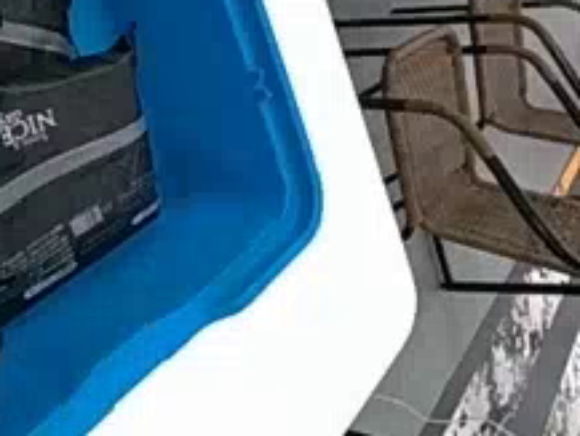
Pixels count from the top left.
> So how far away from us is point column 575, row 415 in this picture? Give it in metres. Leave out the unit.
3.56
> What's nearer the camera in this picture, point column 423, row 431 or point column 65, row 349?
point column 65, row 349
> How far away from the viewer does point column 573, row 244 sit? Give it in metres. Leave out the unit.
1.30
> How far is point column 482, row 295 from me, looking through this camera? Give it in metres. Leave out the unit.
2.68
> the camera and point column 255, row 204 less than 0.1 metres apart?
no
